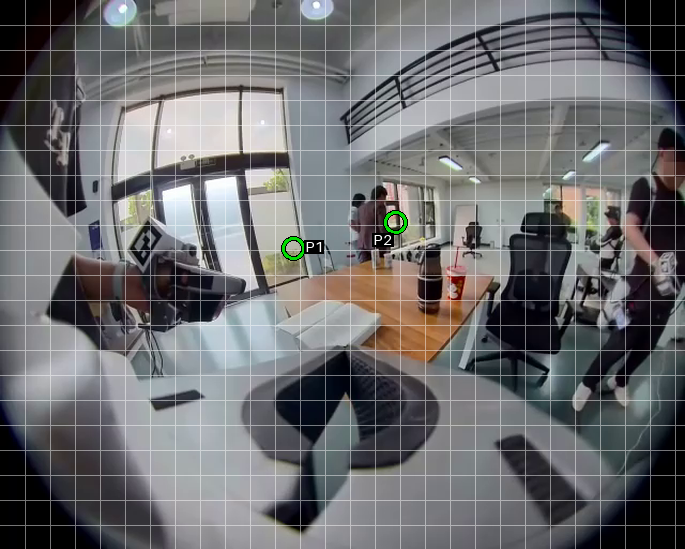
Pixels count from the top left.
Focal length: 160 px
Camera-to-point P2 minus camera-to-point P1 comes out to 1.64 m.
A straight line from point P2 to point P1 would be 3.39 m long.
